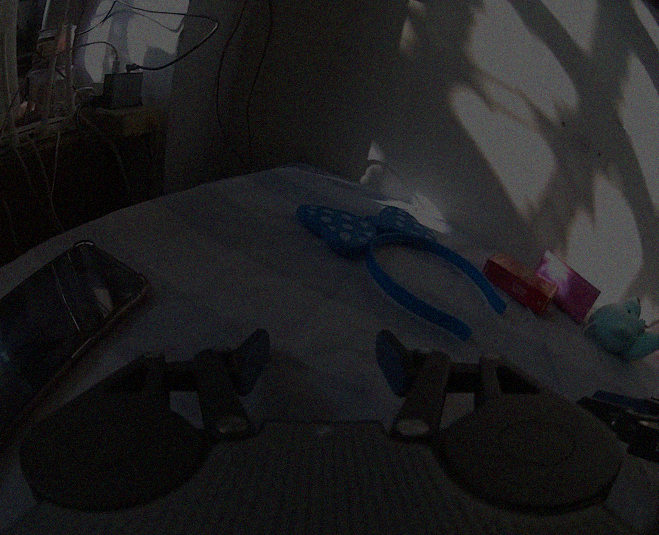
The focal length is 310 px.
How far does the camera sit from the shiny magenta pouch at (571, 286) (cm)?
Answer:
From where the picture was taken, the shiny magenta pouch at (571, 286) is about 29.3 cm away.
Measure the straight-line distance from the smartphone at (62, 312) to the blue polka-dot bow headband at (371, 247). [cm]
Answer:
The actual distance between the smartphone at (62, 312) and the blue polka-dot bow headband at (371, 247) is close to 23.6 cm.
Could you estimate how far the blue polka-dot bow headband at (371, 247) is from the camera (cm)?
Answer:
The picture puts the blue polka-dot bow headband at (371, 247) at a depth of 26.0 cm.
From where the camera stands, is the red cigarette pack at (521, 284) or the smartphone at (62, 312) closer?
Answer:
From the camera's viewpoint, the closer of the red cigarette pack at (521, 284) and the smartphone at (62, 312) is the smartphone.
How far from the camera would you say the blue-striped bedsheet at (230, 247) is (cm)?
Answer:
The distance between the lens and the blue-striped bedsheet at (230, 247) is 23.4 cm.
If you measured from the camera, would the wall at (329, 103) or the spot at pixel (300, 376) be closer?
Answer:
Comparing the wall at (329, 103) and the spot at pixel (300, 376), the smaller distance from the camera belongs to the spot at pixel (300, 376).
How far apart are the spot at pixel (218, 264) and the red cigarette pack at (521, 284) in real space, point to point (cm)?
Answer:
In the real scene, the spot at pixel (218, 264) and the red cigarette pack at (521, 284) are separated by 29.4 cm, point to point.
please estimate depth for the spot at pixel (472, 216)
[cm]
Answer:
Measured from the camera, the spot at pixel (472, 216) is 42.9 cm away.
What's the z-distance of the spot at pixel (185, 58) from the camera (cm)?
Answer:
Along the camera's viewing axis, the spot at pixel (185, 58) is 34.9 cm out.
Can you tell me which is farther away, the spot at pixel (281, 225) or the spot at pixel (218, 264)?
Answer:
Seen from the camera, of the spot at pixel (281, 225) and the spot at pixel (218, 264) the further one is the spot at pixel (281, 225).
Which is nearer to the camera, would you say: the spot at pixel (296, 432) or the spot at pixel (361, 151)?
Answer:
In the comparison between the spot at pixel (296, 432) and the spot at pixel (361, 151), the closer to the camera is the spot at pixel (296, 432).
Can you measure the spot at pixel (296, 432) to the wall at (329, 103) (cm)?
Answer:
The distance separating the spot at pixel (296, 432) and the wall at (329, 103) is roughly 47.7 cm.
